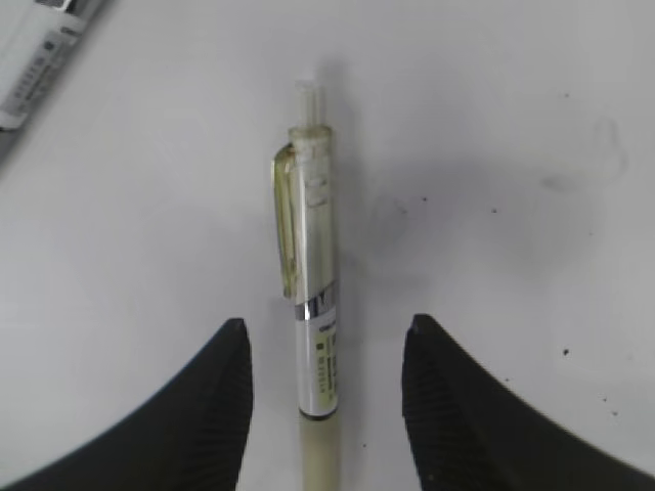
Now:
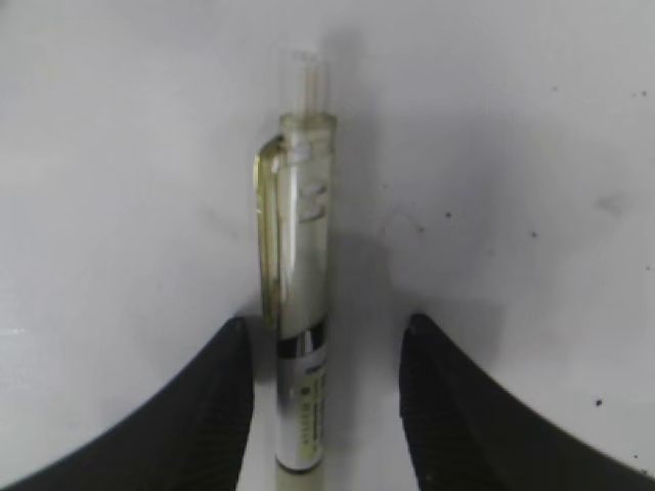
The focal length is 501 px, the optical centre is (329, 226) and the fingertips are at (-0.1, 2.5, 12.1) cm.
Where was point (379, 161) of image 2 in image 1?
[366, 159]
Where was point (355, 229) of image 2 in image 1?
[352, 214]
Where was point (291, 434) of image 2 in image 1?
[309, 384]
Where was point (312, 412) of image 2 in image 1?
[326, 365]
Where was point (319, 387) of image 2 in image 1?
[331, 344]
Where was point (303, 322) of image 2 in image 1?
[315, 289]
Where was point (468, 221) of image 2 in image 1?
[440, 203]
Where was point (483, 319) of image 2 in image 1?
[457, 280]
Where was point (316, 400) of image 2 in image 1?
[329, 355]
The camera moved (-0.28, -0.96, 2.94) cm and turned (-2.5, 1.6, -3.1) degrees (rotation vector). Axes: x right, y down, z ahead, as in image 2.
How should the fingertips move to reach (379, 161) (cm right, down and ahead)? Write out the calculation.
Same point in image 1: (366, 159)
Lens distortion: small
Corrected for the turn = (366, 159) rotated by (2.5, -1.6, 3.1) degrees = (356, 138)
Shift in x = 356 - 379 = -23 px
Pixels from centre = 356 - 329 = 27 px
Depth = (focal length * move right - pixels from centre * move ahead) / shift = (501 * (-0.28) - 27 * 2.94) / (-23) = (-140.28 - 79.38) / (-23) = -219.66 / (-23) = 9.6 cm
Right of the camera = (x - centre x) * depth / focal length = (379 - 329) * 9.6 / 501 = 1.0 cm
Down from the camera = (y - centre y) * depth / focal length = (161 - 226) * 9.6 / 501 = -1.2 cm
Offset = (right, down, depth) - fingertips = (1.0, -1.2, 9.6) - (-0.1, 2.5, 12.1) = (1.1, -3.7, -2.5) cm
Between the fingers? no
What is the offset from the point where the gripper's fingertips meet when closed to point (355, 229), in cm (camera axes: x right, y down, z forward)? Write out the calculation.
Same point in image 1: (352, 214)
Lens distortion: small
Corrected for the turn = (352, 214) rotated by (2.5, -1.6, 3.1) degrees = (339, 193)
Shift in y = 193 - 229 = -36 px
Pixels from centre = 193 - 226 = -33 px
Depth = (focal length * move down - pixels from centre * move ahead) / shift = (501 * (-0.96) - (-33) * 2.94) / (-36) = (-480.96 - (-97.02)) / (-36) = -383.94 / (-36) = 10.7 cm
Right of the camera = (x - centre x) * depth / focal length = (355 - 329) * 10.7 / 501 = 0.6 cm
Down from the camera = (y - centre y) * depth / focal length = (229 - 226) * 10.7 / 501 = 0.1 cm
Offset = (right, down, depth) - fingertips = (0.6, 0.1, 10.7) - (-0.1, 2.5, 12.1) = (0.7, -2.4, -1.4) cm
Between the fingers? no
